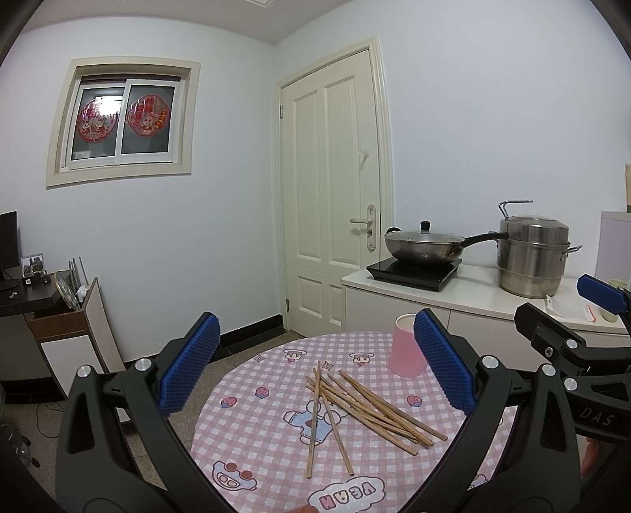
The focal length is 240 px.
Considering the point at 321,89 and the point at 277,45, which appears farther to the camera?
the point at 277,45

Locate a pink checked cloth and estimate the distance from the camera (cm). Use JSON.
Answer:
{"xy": [260, 434], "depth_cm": 28.1}

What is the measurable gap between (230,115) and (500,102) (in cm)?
169.8

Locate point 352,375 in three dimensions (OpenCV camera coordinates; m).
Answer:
(0.070, 0.264, 0.433)

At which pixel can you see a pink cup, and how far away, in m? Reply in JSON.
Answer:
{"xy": [406, 347], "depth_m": 0.403}

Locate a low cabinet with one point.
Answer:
(79, 316)

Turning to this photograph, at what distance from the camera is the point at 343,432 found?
287mm

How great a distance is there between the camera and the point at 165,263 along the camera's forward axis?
1342 mm

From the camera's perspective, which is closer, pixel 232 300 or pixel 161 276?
pixel 161 276

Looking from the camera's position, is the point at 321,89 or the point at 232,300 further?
the point at 232,300

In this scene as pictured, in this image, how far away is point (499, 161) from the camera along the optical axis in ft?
2.59

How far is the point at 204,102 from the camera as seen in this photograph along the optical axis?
54.24 inches

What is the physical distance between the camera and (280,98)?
1.70 metres

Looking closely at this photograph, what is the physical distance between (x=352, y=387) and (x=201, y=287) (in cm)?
142.5

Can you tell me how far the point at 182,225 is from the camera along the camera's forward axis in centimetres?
140.8

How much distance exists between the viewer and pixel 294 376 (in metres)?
0.44

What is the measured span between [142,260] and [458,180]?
5.852 feet

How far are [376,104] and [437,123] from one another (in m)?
0.37

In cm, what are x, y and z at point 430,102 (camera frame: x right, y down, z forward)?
(55.3, -69.0, 95.8)

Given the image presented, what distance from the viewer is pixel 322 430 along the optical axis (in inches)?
11.59
